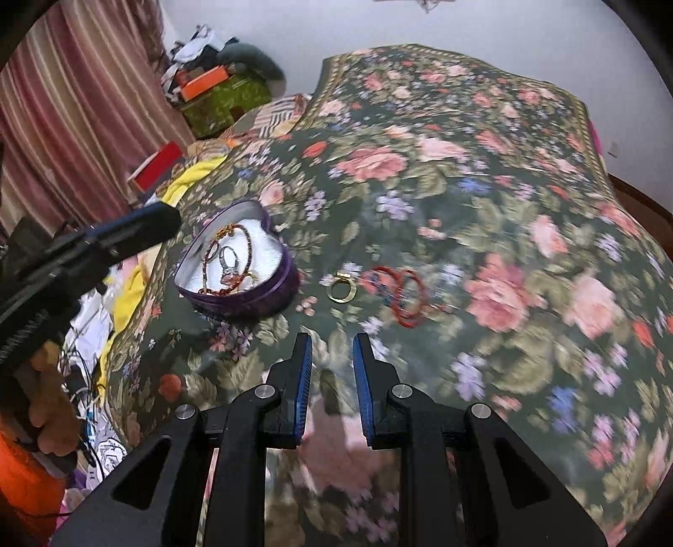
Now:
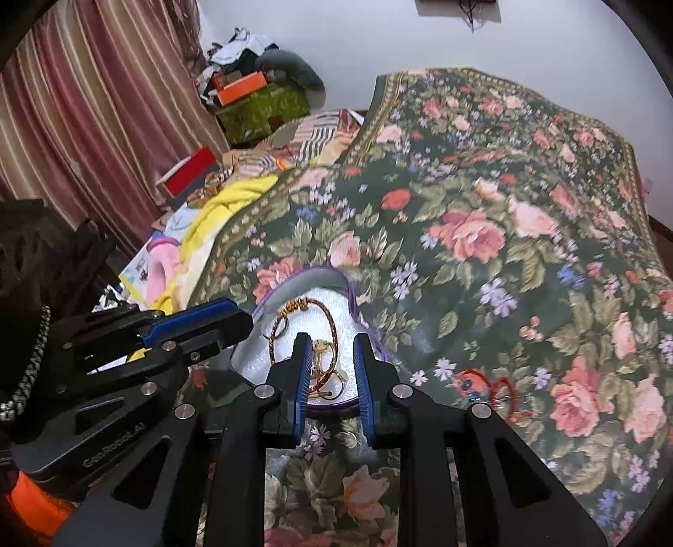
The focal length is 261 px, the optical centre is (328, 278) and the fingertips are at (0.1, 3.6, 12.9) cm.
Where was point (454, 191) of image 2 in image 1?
[364, 136]
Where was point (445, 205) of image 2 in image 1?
[354, 146]
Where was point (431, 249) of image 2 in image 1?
[336, 178]
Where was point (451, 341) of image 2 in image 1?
[354, 246]
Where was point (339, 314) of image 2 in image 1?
[258, 235]
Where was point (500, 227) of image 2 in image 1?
[403, 156]
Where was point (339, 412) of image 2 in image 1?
[257, 313]
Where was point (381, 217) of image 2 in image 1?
[302, 164]
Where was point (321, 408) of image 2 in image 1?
[238, 305]
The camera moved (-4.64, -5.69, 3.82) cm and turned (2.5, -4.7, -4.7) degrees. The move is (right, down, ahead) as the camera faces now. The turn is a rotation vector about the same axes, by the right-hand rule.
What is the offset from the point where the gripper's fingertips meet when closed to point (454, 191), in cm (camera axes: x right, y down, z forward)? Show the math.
Same point in image 1: (364, 136)
Lens distortion: too large to triangulate
Depth by eye ≈ 21.5 cm
Right of the camera ≈ 11.9 cm
Down from the camera ≈ -8.2 cm
Offset = (right, down, depth) − fingertips = (11.9, -8.2, 21.5) − (0.1, 3.6, 12.9) = (11.8, -11.8, 8.6) cm
Would the fingertips close on that exact spot? no
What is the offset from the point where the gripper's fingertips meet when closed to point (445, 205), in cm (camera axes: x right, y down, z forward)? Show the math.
Same point in image 1: (354, 146)
Lens distortion: too large to triangulate
Depth by eye ≈ 20.8 cm
Right of the camera ≈ 10.4 cm
Down from the camera ≈ -6.5 cm
Offset = (right, down, depth) − fingertips = (10.4, -6.5, 20.8) − (0.1, 3.6, 12.9) = (10.3, -10.1, 7.9) cm
Would the fingertips close on that exact spot? no
